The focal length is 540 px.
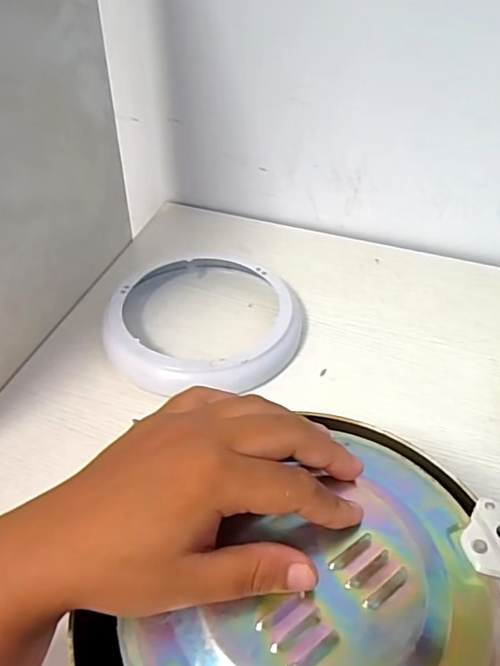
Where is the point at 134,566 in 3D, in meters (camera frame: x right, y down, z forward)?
(-0.042, 0.085, 0.188)

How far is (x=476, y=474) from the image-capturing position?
1.467ft

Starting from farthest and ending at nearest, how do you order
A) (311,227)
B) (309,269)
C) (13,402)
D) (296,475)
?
(311,227), (309,269), (13,402), (296,475)

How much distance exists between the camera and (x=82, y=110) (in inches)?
21.63

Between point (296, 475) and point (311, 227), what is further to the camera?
point (311, 227)

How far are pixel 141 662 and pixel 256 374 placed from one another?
0.324 meters

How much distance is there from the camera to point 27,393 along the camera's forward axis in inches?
20.07

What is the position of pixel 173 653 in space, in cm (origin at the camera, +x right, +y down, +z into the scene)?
(-3.0, 12.4, 19.7)

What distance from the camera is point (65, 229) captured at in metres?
0.564

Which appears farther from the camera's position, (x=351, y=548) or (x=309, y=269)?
(x=309, y=269)

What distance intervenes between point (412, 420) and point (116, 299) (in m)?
0.323

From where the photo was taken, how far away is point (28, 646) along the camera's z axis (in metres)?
0.208

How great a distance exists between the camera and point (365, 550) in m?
0.221

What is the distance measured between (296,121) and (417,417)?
378 millimetres

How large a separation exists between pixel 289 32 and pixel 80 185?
0.906ft

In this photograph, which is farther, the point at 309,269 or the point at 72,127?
the point at 309,269

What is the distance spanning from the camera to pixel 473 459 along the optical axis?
1.497 feet

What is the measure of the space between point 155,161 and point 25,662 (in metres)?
0.654

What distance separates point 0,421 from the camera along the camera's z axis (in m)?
0.484

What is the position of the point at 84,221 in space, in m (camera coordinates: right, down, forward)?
(-0.177, -0.118, 0.593)

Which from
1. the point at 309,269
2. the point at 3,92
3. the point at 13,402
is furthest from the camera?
the point at 309,269

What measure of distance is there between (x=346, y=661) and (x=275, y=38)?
0.608 meters

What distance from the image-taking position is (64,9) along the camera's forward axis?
492mm
